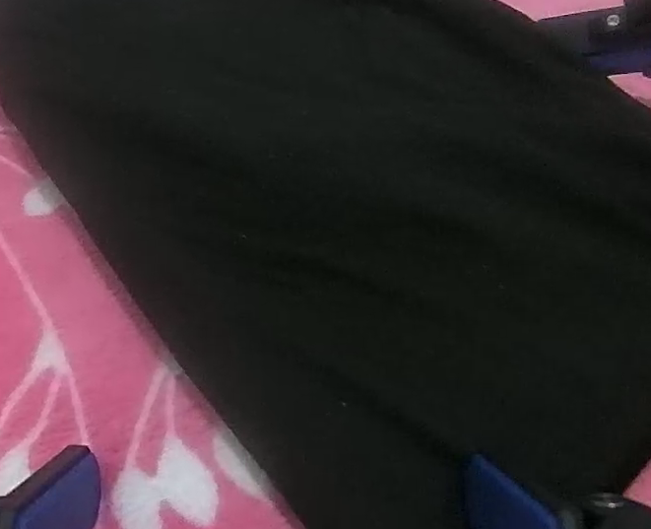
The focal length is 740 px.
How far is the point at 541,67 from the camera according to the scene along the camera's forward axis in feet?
0.910

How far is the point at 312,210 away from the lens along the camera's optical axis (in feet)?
0.647

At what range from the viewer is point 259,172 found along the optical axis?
0.200 metres

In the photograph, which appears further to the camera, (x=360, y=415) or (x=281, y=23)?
(x=281, y=23)

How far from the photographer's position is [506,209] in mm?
214

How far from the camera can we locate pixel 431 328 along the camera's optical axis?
0.178 metres

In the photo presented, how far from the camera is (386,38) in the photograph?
0.279m

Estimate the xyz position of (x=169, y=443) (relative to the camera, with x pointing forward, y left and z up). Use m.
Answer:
(0.157, 0.034, -0.040)

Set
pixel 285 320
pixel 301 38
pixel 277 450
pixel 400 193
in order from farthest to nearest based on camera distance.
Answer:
pixel 301 38
pixel 400 193
pixel 285 320
pixel 277 450

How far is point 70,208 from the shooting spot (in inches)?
8.14

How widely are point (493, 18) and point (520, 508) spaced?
0.223 metres

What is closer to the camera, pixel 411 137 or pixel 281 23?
pixel 411 137

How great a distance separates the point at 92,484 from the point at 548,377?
109mm

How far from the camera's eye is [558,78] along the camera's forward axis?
277 mm

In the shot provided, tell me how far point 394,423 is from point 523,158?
11.1 cm

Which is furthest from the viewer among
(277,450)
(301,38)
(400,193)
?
(301,38)

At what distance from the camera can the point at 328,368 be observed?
16.4 cm

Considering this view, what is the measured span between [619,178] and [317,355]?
0.455 feet

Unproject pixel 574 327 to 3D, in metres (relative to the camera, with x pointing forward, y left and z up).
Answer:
(0.190, -0.067, -0.017)

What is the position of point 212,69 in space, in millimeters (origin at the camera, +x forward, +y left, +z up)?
(236, 37, 65)

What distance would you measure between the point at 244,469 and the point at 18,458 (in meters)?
0.050

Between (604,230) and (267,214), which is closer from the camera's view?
(267,214)

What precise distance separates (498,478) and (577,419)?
4.7 centimetres
